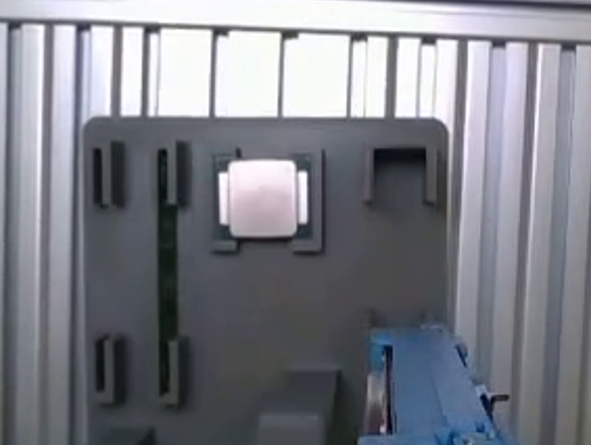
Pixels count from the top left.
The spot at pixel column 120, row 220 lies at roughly 47.5 cm from the camera.
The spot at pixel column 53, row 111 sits 48.6 cm from the camera.
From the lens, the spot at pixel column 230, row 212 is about 45.6 cm away.
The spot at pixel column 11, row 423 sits 49.1 cm from the camera.
